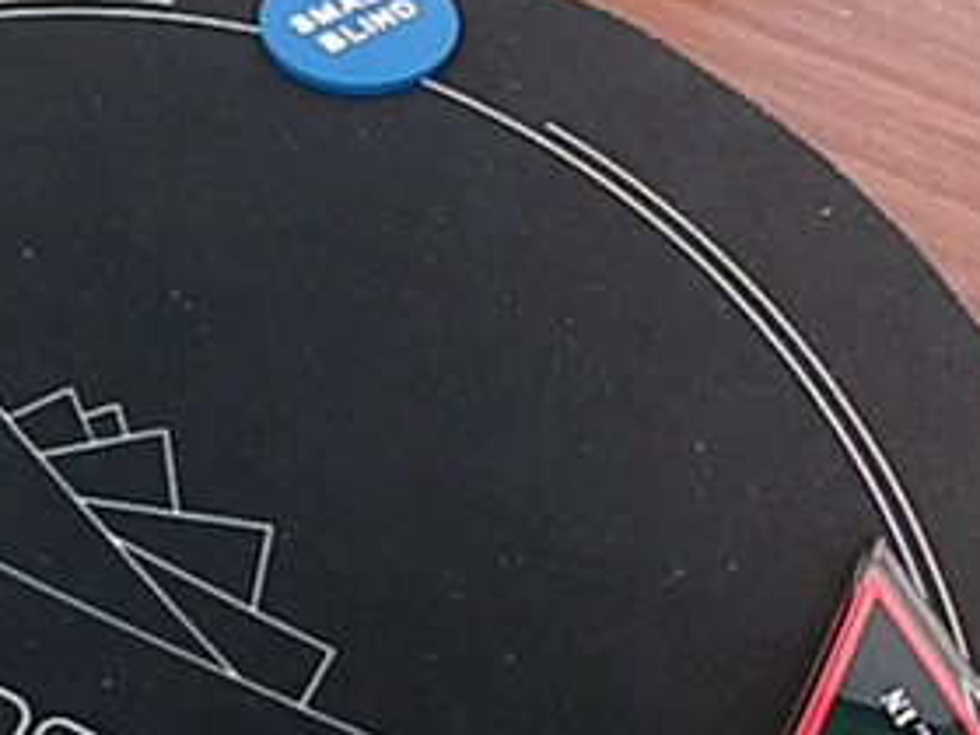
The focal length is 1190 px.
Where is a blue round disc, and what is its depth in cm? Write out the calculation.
Location: (358, 29)
Edges: (260, 28), (460, 28)
Size in pixels = 460 - 260 = 200 px
Physical size ≈ 4.9 cm
Depth = focal length · physical size / size in pixels = 1190 · 4.9 / 200 = 29.2 cm
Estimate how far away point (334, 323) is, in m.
0.24
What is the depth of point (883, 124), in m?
0.28
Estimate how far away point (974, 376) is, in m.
0.24
